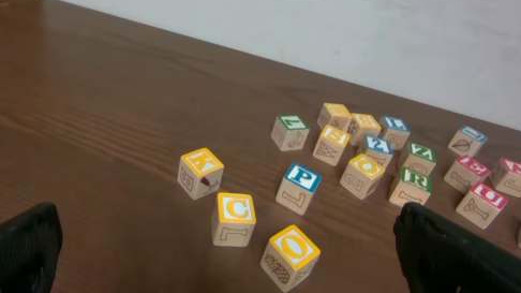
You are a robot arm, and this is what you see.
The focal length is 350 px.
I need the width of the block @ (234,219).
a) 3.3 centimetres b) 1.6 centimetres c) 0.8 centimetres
a
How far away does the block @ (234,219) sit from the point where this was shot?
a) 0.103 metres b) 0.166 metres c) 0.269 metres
c
